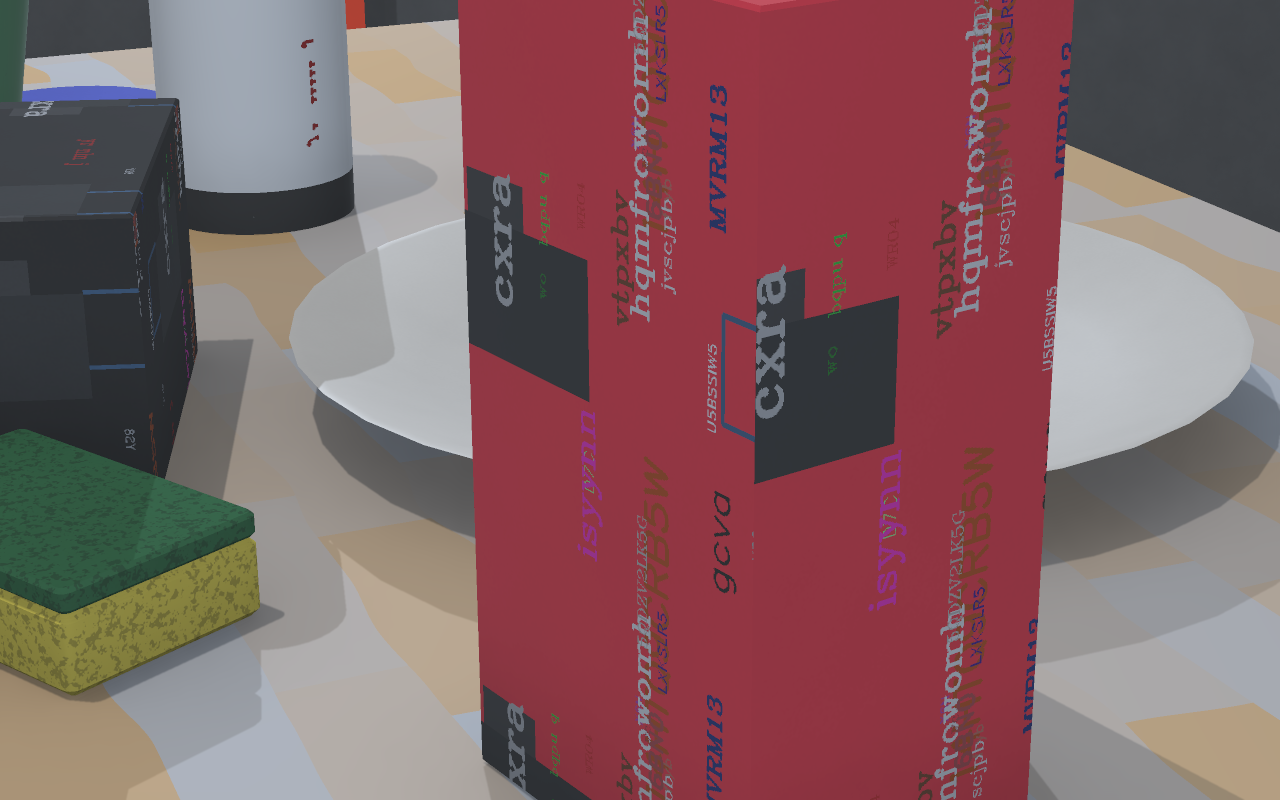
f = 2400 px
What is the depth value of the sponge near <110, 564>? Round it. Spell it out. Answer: Fifty-one centimetres.
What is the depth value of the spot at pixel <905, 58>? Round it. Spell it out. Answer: Thirty-eight centimetres.
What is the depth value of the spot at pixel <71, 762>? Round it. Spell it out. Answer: Forty-nine centimetres.
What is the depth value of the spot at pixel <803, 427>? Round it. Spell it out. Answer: Thirty-nine centimetres.
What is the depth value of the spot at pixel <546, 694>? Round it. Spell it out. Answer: Forty-six centimetres.
